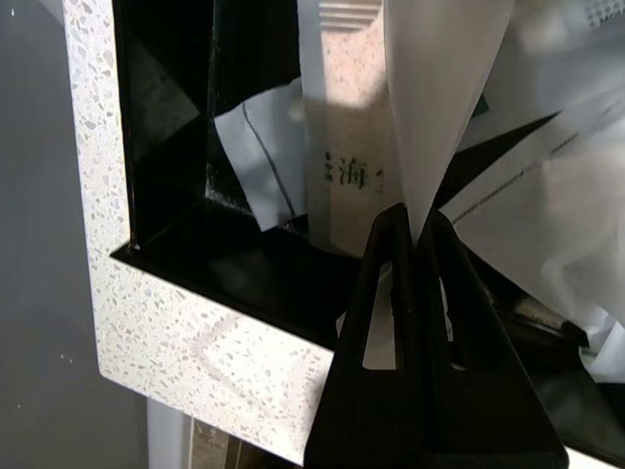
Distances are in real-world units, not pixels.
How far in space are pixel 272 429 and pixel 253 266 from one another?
0.467 feet

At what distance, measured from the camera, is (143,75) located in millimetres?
132

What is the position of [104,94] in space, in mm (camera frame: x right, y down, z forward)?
(-80, -54, 200)

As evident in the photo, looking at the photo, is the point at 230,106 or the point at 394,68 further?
the point at 230,106

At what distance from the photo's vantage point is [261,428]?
0.903 ft

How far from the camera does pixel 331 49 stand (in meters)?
0.134

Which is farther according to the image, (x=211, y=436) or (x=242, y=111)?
(x=211, y=436)

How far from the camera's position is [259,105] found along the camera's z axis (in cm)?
15.6

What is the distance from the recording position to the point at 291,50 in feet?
0.473

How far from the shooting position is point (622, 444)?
0.128 metres

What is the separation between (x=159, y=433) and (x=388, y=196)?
0.785 metres

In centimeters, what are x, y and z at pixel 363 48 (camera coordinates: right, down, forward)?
(1.4, -5.0, 12.9)

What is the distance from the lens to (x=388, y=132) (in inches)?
5.43

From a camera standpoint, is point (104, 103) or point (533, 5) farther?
point (104, 103)

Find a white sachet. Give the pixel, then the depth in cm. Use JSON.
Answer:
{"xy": [440, 83], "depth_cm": 11.0}

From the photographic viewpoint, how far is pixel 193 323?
25.2 cm

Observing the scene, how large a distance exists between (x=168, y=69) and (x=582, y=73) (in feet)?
0.354

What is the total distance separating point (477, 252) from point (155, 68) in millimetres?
100
